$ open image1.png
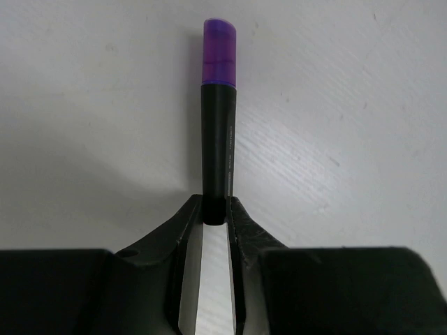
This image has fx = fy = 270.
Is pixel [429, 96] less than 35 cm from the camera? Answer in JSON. {"value": true}
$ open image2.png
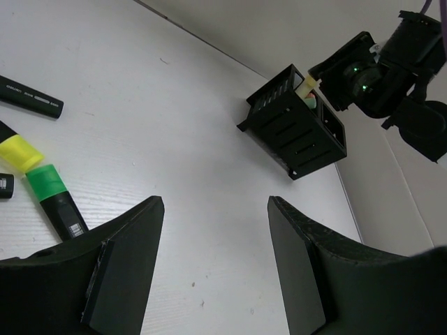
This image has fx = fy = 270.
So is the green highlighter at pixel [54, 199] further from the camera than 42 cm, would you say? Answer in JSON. {"value": false}
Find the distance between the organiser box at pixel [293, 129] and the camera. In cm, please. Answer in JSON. {"value_cm": 53.3}
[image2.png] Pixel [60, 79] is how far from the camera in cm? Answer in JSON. {"value_cm": 33.2}
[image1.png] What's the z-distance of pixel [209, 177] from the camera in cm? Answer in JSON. {"value_cm": 14.0}
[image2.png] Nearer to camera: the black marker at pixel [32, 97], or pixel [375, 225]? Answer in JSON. {"value": "black marker at pixel [32, 97]"}
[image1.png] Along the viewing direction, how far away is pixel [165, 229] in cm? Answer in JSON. {"value_cm": 9.5}
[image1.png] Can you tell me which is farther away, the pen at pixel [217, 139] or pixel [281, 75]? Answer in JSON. {"value": "pixel [281, 75]"}
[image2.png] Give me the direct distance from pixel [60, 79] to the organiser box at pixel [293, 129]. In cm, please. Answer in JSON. {"value_cm": 39.3}
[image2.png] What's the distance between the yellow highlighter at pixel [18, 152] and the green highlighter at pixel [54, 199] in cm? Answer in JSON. {"value_cm": 5.5}
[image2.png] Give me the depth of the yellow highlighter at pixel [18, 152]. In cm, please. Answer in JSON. {"value_cm": 25.7}
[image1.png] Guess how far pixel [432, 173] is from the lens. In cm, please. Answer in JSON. {"value_cm": 19.9}
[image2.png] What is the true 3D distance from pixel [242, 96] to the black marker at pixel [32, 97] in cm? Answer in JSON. {"value_cm": 42.0}
